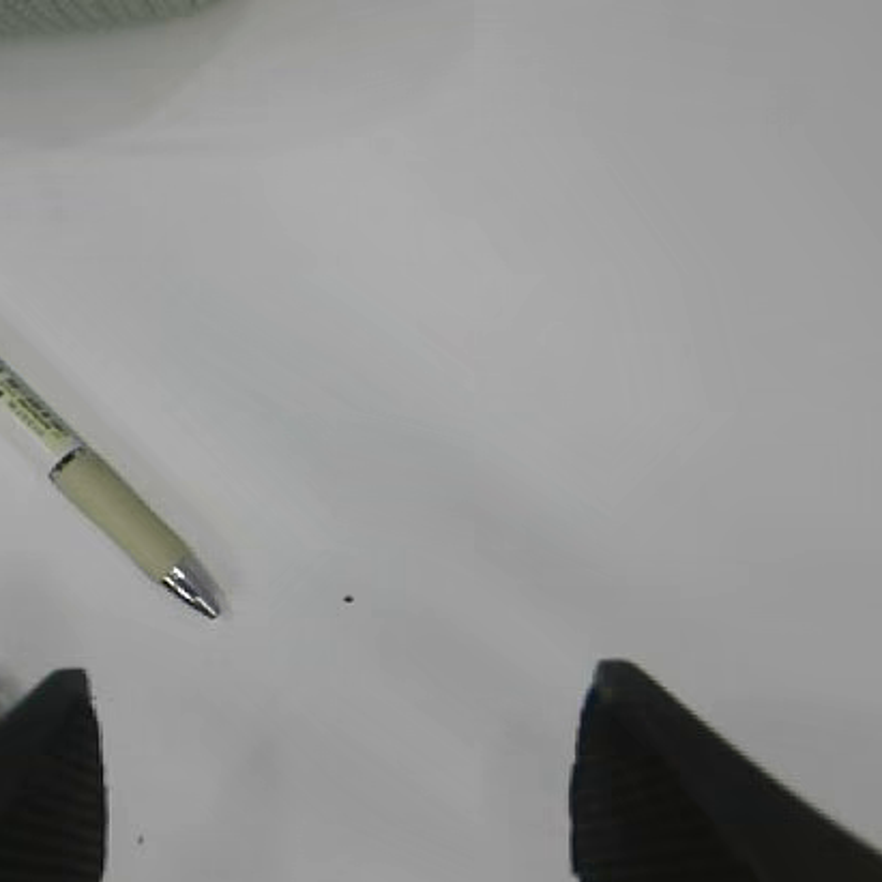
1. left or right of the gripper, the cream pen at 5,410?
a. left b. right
a.
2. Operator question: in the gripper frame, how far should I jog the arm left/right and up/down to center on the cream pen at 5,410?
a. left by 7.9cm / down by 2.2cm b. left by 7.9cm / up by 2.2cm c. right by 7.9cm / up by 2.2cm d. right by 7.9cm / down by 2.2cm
a.
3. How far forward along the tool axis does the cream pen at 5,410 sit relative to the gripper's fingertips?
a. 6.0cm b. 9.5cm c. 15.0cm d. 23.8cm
c.
